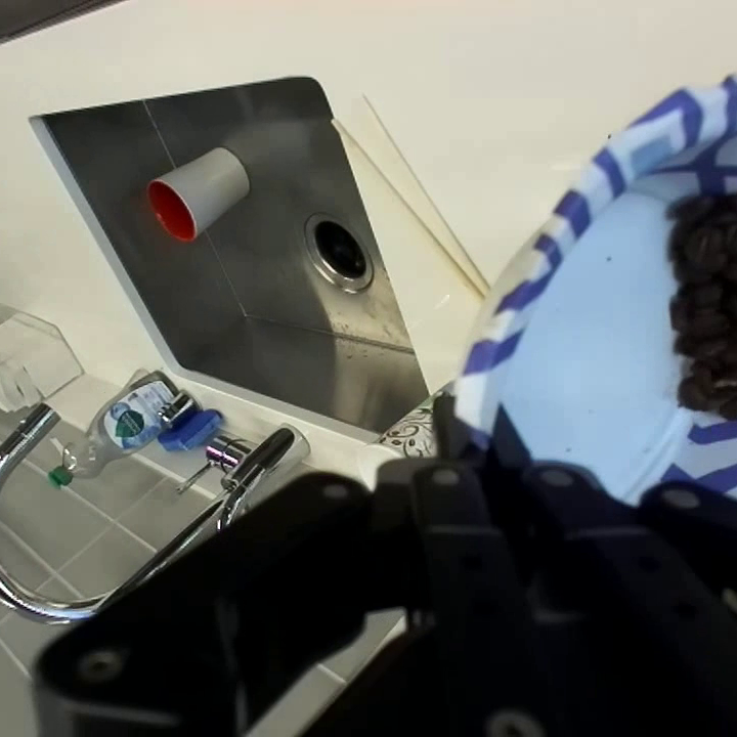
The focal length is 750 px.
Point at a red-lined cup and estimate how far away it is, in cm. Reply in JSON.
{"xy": [202, 187], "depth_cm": 96.0}
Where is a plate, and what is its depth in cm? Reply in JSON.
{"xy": [570, 361], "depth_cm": 18.3}
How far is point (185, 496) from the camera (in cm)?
102.8
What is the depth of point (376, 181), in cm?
57.6
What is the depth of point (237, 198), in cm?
101.2
